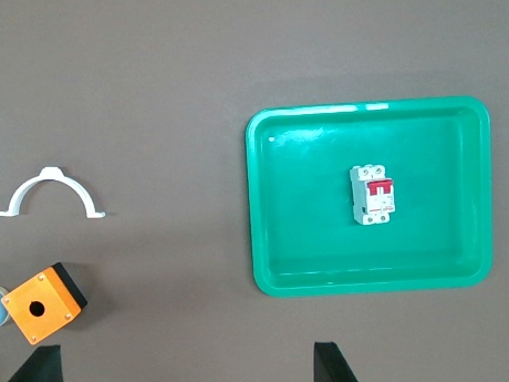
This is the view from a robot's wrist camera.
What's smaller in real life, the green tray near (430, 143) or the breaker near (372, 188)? the breaker
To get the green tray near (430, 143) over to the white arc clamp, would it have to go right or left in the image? left
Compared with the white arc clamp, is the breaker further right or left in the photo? right
